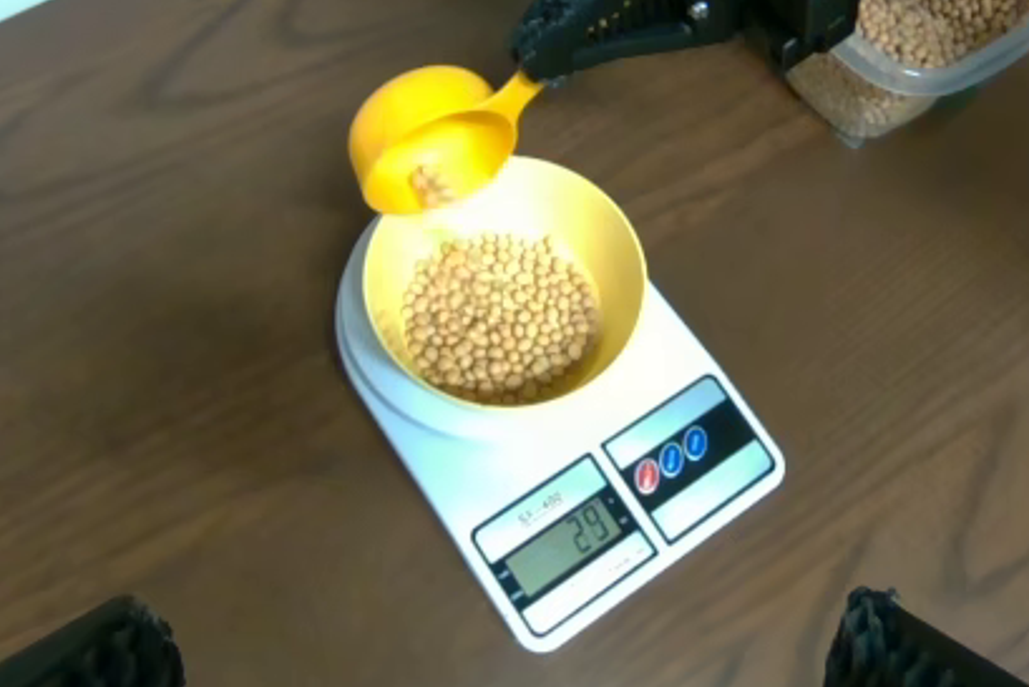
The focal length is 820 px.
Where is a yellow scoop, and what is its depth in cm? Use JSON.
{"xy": [433, 137], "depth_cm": 29.9}
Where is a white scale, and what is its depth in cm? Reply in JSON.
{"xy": [584, 489], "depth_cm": 37.6}
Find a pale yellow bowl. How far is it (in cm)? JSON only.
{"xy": [539, 200], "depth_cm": 37.7}
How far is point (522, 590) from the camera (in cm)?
35.9
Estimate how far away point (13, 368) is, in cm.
40.6
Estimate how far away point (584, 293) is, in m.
0.385
